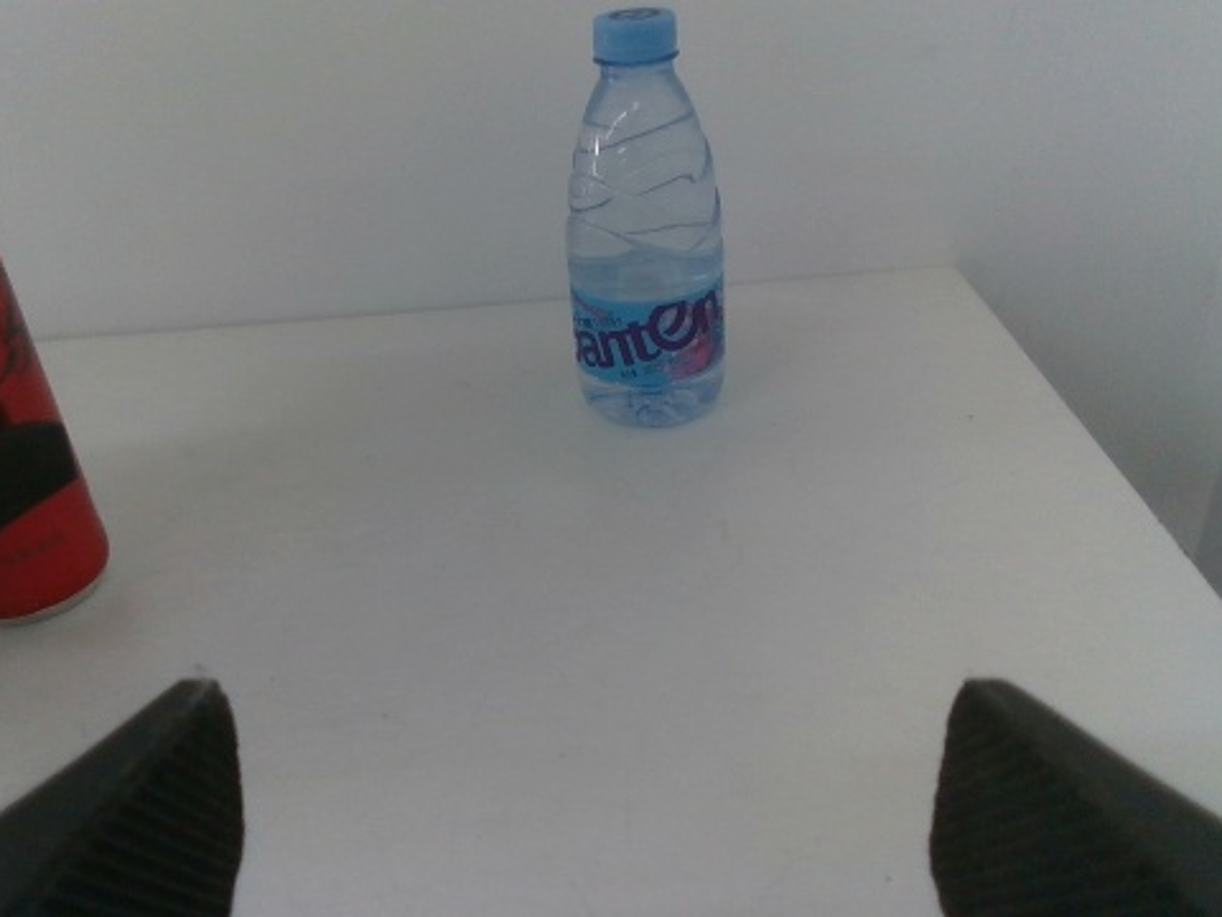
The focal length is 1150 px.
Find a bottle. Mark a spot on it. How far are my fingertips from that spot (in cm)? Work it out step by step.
Where the fingertips would meet: at (591, 763), depth ≈ 11.9 cm
Bottle: at (642, 194), depth ≈ 44.4 cm
Forward = object depth - fingertip depth = 44.4 - 11.9 = 32.5 cm
Right of the fingertips ≈ 3.8 cm
Down from the fingertips ≈ -13.2 cm
Distance = √(forward² + right² + down²) = √(32.5² + 3.8² + (-13.2)²) = 35.3 cm
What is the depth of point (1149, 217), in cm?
60.6
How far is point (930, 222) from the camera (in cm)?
60.9
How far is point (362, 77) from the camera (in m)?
0.570
